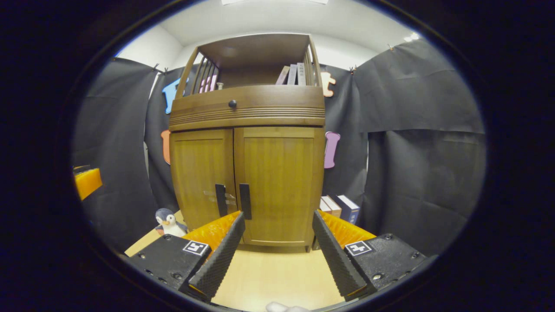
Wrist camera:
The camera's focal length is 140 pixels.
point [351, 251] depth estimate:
61 mm
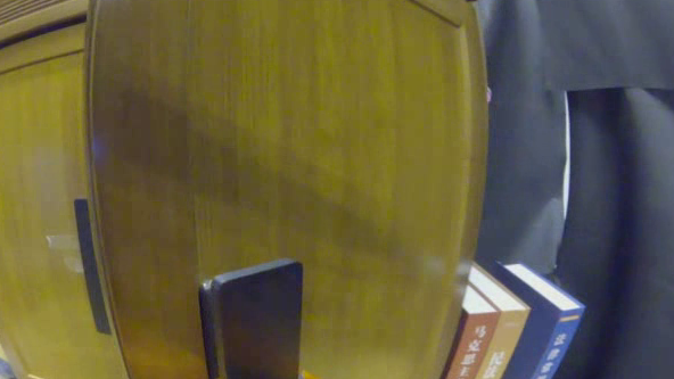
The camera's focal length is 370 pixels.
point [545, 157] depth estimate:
917 mm
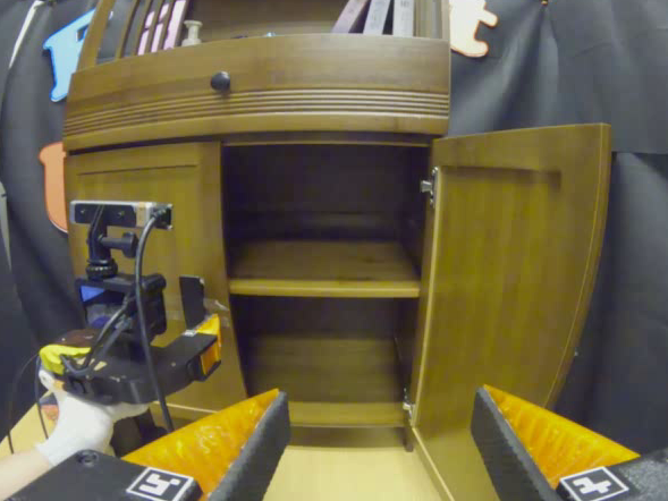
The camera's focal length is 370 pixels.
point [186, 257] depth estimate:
468 mm
